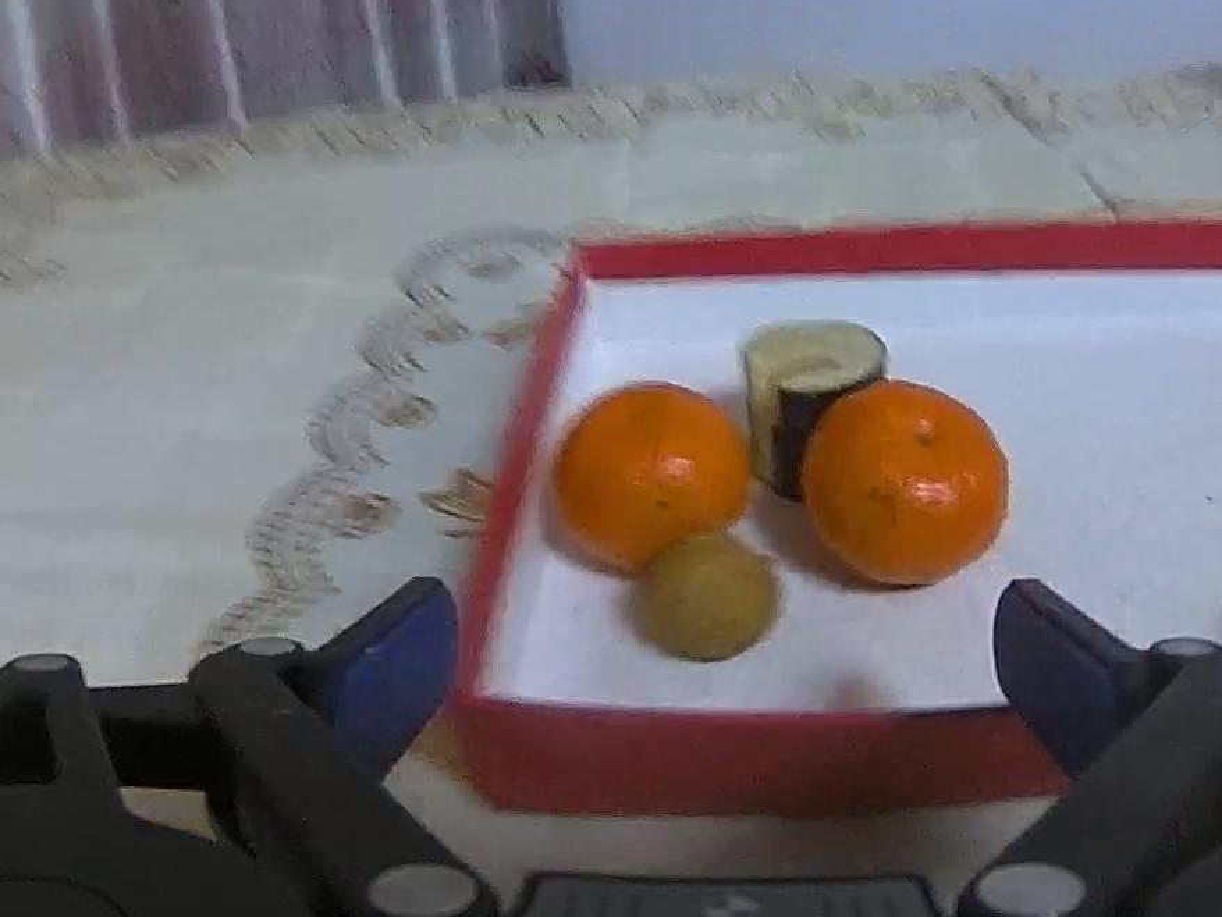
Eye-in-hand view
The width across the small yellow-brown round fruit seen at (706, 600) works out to 2.7 cm.
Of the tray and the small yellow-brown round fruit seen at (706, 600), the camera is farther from the tray.
